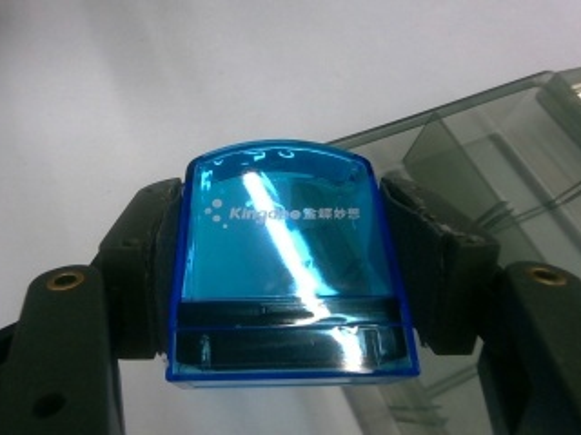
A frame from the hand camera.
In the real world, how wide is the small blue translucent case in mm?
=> 48 mm
